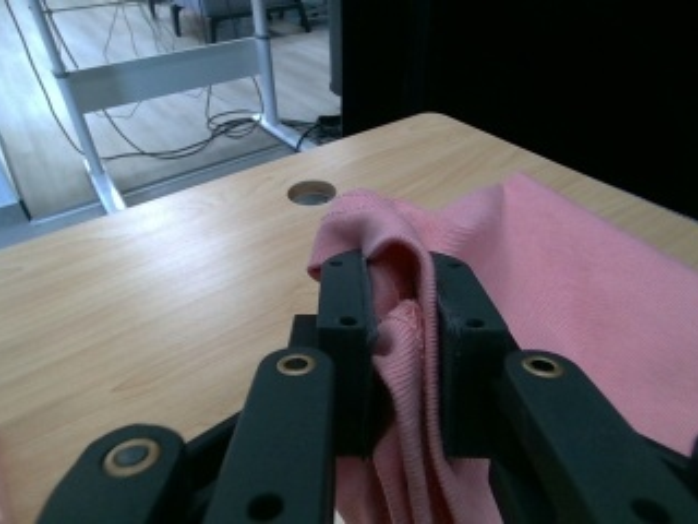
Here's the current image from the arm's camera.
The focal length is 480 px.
1. As seen in the photo, which lies farther from the camera: point (251, 173) or point (203, 108)?
point (203, 108)
2. As seen in the photo, which lies farther from the camera: point (14, 60) or point (531, 171)?
point (14, 60)
3. As seen in the photo, which lies farther from the camera: point (51, 221) or point (51, 479)?
point (51, 221)
4. distance camera point (199, 25)
about 3.39 meters
5. Taking depth into account, what's the distance between point (51, 479) and point (531, 171)?
about 0.49 meters
6. So how far is point (203, 108) from point (14, 60)?
about 1.66 meters
